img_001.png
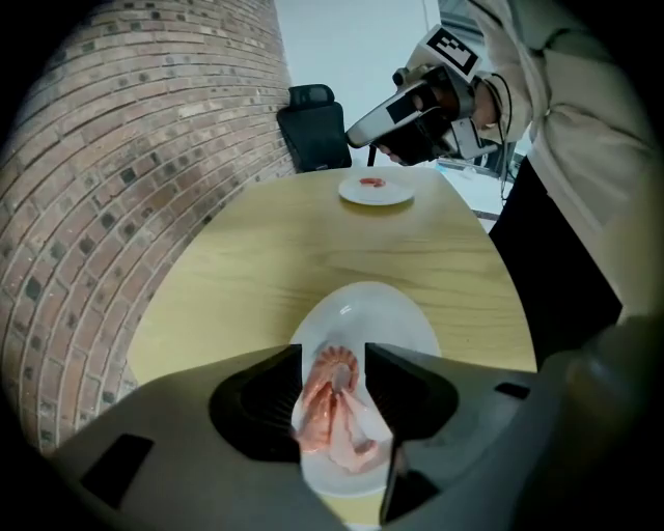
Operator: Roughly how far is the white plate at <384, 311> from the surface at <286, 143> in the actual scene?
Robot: 1278mm
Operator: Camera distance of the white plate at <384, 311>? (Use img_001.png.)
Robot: 135mm
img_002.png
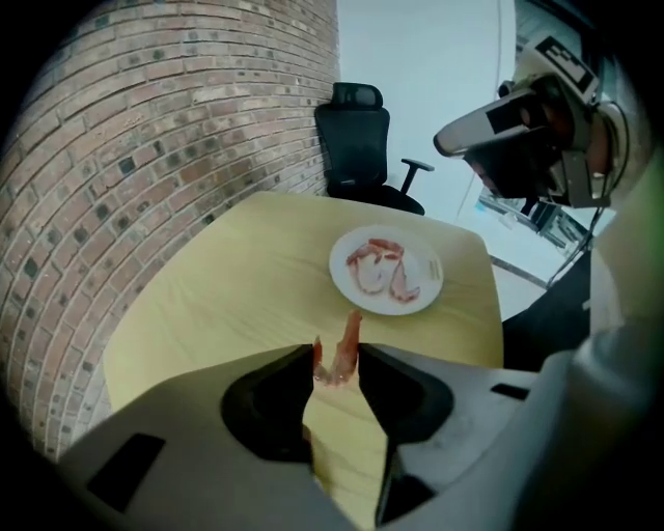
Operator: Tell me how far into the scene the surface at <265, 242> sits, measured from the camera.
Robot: 266mm
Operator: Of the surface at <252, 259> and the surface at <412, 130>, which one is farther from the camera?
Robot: the surface at <412, 130>
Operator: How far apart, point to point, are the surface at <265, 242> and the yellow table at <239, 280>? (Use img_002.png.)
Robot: 86mm
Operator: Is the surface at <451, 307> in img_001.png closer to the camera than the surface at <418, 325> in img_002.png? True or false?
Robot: true
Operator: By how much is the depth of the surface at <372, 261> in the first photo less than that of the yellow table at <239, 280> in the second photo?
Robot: 31mm
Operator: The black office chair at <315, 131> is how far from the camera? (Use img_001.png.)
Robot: 900mm
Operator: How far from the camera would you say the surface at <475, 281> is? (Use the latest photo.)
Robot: 183mm
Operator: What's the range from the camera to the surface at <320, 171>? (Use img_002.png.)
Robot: 990mm
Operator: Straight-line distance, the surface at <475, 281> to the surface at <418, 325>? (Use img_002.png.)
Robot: 125mm
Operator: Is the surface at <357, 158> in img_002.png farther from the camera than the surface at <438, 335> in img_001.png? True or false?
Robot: true
